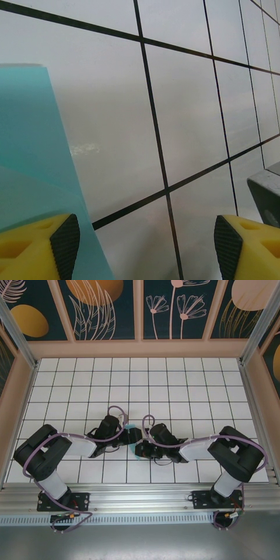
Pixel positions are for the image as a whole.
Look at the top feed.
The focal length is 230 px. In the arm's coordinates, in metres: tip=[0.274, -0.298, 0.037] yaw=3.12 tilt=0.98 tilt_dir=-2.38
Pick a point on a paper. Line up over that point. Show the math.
Paper: at (10, 146)
Where the gripper would land: (101, 216)
Offset right in the image ≈ -0.044 m
Offset up in the image ≈ 0.031 m
Image right, in the arm's axes = (cos(yaw), sin(yaw)) = (cos(3.12), sin(3.12)) = (-1.000, 0.022)
Image up, in the arm's axes = (-sin(yaw), cos(yaw)) = (-0.022, -1.000)
Move = offset right × image right + offset up × image up = -0.044 × (-1.000, 0.022) + 0.031 × (-0.022, -1.000) = (0.043, -0.032) m
Goal = tip + move = (0.274, -0.298) + (0.043, -0.032) = (0.317, -0.330) m
Length of the move = √(0.043² + (-0.032)²) = 0.054 m
Lined up before the move (within 0.02 m)? 0.054 ≥ 0.02, so no
